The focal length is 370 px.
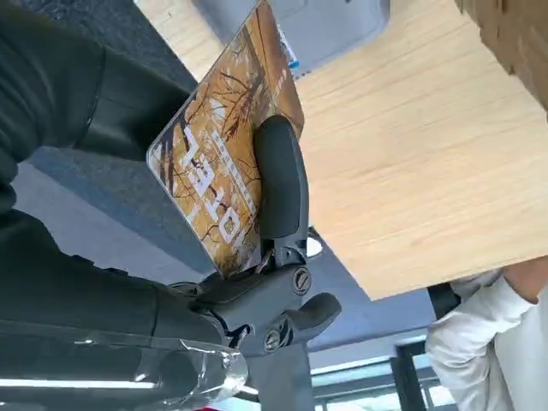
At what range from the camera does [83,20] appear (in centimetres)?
85.6

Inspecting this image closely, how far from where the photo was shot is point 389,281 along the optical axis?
0.523 meters

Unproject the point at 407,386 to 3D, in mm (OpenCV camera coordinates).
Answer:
(1097, 1494, 3026)

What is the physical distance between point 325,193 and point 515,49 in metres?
0.216

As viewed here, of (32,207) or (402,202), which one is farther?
(32,207)

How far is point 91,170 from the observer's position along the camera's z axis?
128.2cm

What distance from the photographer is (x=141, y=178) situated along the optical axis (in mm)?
1335

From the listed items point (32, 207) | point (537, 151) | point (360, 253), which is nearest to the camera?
point (537, 151)

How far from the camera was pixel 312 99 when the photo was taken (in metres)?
0.265

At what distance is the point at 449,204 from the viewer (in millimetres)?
383

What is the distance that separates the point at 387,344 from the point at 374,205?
10.336 ft

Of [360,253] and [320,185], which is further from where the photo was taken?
[360,253]

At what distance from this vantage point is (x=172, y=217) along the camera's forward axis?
5.031 ft

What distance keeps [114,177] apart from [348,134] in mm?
1202

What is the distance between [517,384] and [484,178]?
0.630m

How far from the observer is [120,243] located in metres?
1.661

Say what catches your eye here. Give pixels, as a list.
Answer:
- card (223,170)

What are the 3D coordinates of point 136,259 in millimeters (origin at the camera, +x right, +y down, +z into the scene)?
(-660, 257, 1772)
